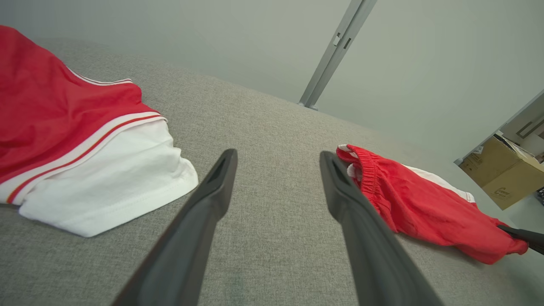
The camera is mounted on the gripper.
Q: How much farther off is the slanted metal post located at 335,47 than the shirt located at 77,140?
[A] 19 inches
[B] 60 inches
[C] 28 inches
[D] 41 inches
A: [A]
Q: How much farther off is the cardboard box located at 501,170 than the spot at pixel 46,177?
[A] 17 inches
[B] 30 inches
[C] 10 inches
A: [B]
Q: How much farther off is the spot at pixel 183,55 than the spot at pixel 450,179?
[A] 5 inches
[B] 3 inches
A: [A]
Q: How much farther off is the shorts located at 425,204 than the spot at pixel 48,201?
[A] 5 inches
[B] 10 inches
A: [A]
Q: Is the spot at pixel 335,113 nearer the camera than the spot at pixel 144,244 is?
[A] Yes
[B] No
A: [B]
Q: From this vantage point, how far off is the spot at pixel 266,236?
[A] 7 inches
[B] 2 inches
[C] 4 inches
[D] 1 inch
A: [A]
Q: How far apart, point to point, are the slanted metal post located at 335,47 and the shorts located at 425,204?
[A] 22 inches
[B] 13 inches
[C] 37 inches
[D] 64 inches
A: [A]
